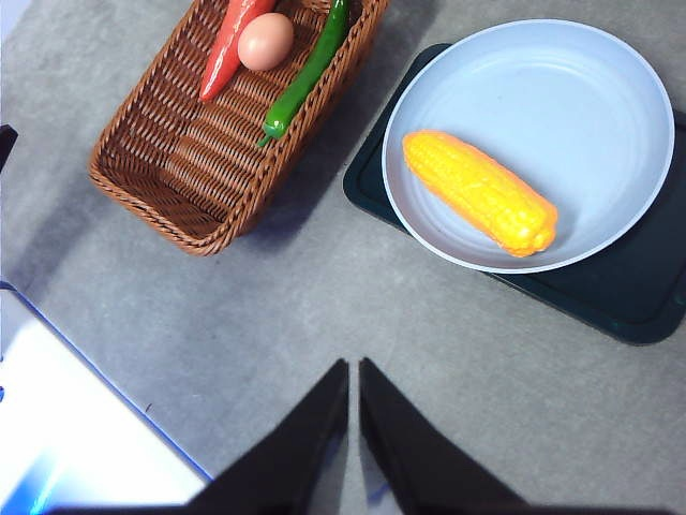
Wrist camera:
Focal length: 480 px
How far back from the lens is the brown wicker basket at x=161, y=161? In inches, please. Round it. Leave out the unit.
19
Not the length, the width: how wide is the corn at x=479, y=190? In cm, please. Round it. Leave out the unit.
4
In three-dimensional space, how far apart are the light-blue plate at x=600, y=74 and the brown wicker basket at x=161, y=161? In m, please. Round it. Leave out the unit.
0.40
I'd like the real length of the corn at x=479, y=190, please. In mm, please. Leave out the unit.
136
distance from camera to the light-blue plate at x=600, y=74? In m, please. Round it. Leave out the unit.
0.36
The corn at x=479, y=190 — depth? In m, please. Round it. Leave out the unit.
0.33
